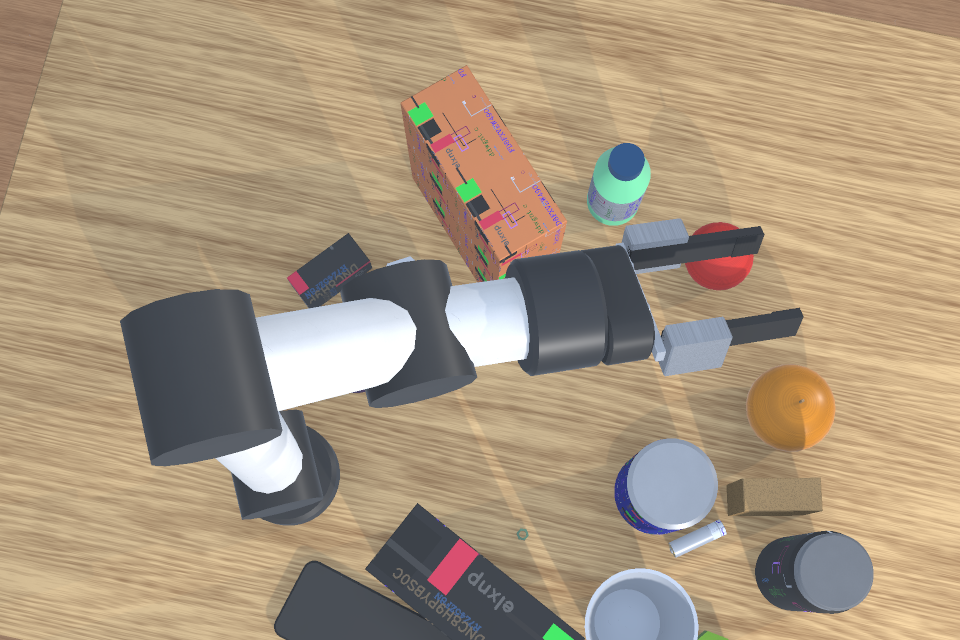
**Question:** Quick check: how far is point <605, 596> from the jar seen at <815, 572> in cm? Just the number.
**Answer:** 20.6

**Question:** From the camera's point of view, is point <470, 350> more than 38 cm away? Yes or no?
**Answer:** yes

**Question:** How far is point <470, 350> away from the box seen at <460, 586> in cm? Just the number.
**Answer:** 23.4

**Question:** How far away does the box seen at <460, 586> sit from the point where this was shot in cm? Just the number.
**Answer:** 93.2

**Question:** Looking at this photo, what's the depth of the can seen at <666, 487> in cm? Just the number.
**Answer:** 104.2

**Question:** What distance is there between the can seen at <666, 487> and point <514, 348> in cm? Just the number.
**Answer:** 31.2

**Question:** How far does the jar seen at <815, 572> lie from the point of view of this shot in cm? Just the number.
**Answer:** 98.9

